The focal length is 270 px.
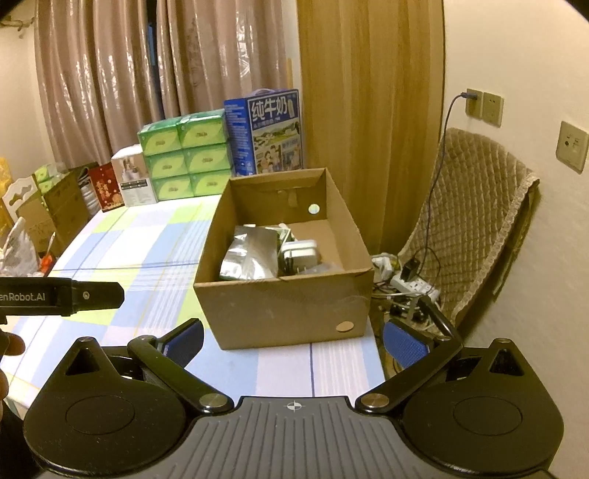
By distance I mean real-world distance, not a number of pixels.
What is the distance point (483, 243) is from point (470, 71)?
0.531 metres

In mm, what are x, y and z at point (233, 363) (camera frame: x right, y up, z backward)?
(-84, -153, -364)

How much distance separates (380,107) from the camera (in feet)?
2.582

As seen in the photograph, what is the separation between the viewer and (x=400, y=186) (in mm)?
977

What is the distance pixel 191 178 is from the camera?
76.7 cm

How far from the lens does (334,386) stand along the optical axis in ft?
1.066

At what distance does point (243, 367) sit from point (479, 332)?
2.582ft

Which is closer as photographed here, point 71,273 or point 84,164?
point 71,273

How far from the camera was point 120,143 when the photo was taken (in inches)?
58.43

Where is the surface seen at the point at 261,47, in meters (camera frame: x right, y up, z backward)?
(-0.184, 1.205, -1.267)

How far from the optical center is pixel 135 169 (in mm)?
729

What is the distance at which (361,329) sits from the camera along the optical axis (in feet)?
1.209

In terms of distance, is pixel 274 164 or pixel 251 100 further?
pixel 274 164

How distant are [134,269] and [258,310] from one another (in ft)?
1.275

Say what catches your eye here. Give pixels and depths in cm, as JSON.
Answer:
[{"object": "blue milk carton box", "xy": [266, 133], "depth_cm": 72.0}, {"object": "white charger", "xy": [300, 252], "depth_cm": 46.1}, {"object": "padded chair", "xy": [475, 220], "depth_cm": 63.8}, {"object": "open cardboard box", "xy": [279, 309], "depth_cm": 33.3}, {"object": "power strip", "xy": [413, 283], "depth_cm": 79.7}, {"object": "silver foil pouch", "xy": [250, 254], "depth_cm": 41.5}]

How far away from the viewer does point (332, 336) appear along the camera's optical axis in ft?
1.230

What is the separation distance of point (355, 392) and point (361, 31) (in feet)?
3.038

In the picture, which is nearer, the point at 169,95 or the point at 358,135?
the point at 358,135
